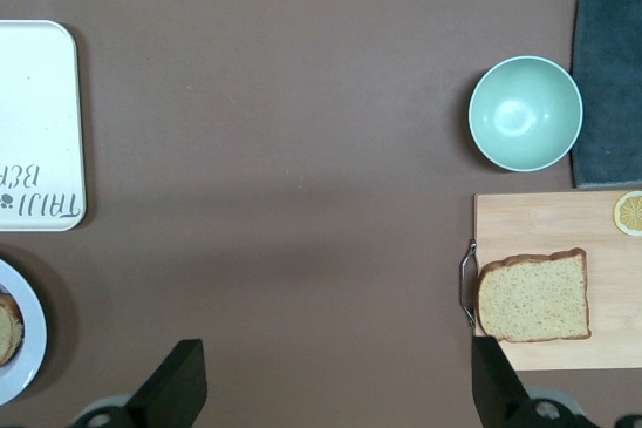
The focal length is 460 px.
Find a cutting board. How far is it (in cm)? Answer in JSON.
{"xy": [534, 223], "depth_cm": 58.1}
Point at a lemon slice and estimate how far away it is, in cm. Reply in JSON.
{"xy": [636, 209], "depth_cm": 57.6}
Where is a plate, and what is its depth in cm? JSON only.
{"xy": [16, 369], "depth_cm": 57.6}
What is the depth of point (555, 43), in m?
0.567
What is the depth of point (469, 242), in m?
0.593
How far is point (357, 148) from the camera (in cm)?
57.9
